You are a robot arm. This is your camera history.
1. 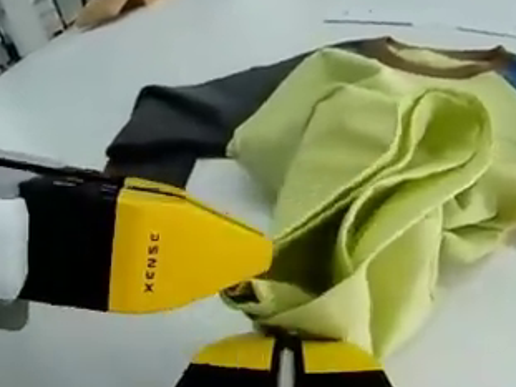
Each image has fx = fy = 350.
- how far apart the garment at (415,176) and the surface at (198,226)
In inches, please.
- approximately 3.6 inches
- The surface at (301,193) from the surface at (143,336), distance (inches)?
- approximately 4.1 inches
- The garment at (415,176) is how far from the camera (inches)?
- approximately 5.1 inches
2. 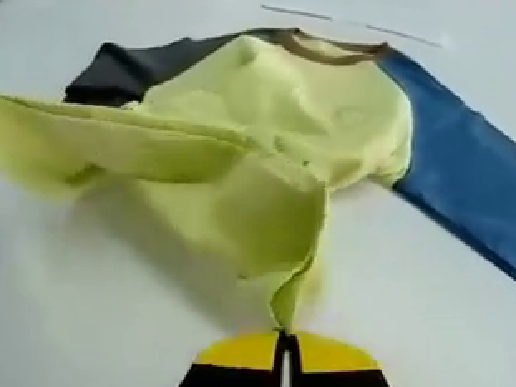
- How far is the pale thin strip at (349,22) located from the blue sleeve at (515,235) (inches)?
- approximately 14.8 inches
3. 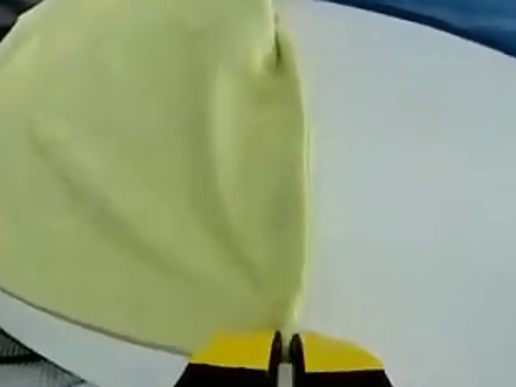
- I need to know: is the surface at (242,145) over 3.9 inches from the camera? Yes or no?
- yes
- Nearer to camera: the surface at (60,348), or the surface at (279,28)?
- the surface at (60,348)
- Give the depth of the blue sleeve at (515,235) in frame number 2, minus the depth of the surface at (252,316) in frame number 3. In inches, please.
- 2.4 inches
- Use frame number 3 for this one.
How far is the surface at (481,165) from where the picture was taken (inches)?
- approximately 5.3 inches
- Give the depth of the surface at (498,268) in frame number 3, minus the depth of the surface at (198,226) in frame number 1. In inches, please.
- 1.5 inches
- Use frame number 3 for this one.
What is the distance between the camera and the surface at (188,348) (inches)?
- approximately 5.3 inches
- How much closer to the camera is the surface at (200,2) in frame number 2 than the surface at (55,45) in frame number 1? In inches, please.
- 21.1 inches
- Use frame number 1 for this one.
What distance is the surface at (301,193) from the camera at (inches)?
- approximately 5.6 inches
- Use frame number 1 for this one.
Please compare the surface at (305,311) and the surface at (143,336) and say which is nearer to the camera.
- the surface at (305,311)
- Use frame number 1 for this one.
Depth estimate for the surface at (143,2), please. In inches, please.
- approximately 40.7 inches
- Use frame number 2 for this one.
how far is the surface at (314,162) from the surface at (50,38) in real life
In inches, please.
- approximately 22.9 inches
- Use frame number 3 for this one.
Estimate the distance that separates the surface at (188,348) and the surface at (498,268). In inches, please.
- approximately 5.2 inches
